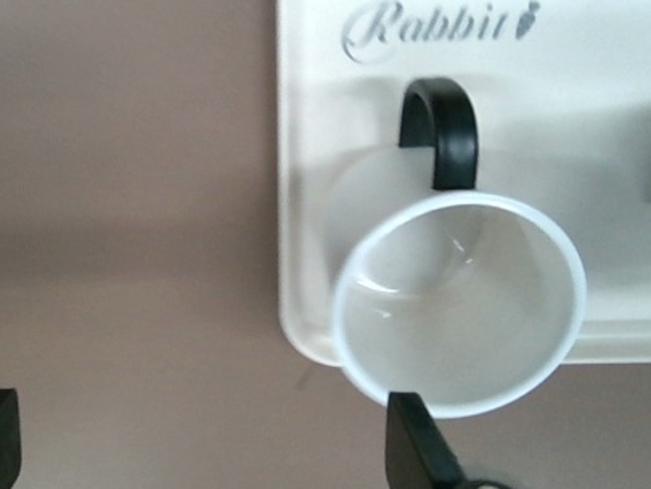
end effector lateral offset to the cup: 11.8 cm right.
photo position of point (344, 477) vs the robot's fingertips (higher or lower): Lower.
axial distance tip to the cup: 14.5 cm.
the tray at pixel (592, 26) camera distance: 27.7 cm.
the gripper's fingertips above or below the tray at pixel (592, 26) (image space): Below.
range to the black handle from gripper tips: 13.5 cm.
